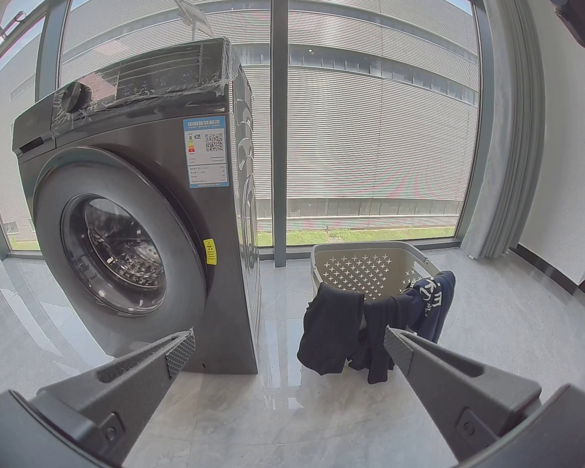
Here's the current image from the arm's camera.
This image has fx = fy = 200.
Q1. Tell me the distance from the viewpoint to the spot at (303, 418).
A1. About 17.8 in

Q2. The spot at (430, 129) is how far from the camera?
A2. About 42.1 in

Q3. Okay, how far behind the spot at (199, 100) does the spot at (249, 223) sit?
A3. About 9.5 in

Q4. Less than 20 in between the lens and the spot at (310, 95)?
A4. No

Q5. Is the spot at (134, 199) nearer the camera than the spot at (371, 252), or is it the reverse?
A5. The spot at (134, 199)

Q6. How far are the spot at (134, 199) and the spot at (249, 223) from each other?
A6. About 10.4 in

